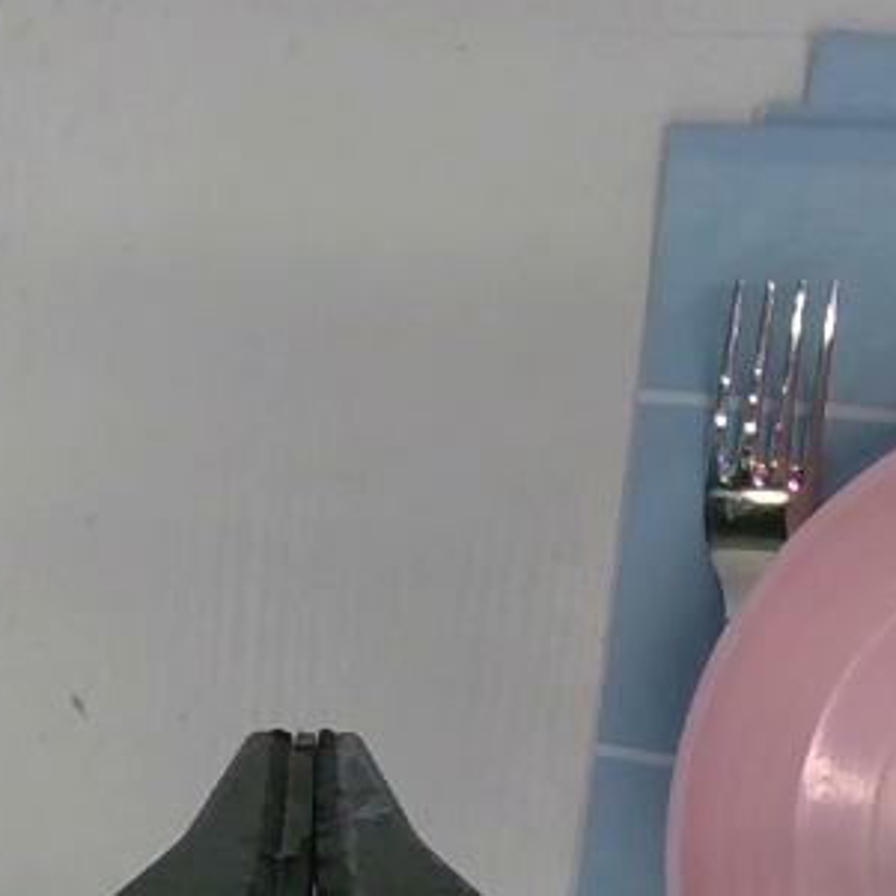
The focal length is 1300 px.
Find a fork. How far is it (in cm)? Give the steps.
Position in the image: (772, 409)
Endpoints: (711, 443), (820, 455)
Size in pixels = sqrt((820 - 711)**2 + (455 - 443)**2) = 110 px
Actual size ~ 2.4 cm
Depth = focal length * actual size / size in pixels = 1300 * 2.4 / 110 = 28.4 cm
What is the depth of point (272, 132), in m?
0.319
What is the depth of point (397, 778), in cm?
31.5
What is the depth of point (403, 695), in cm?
31.3
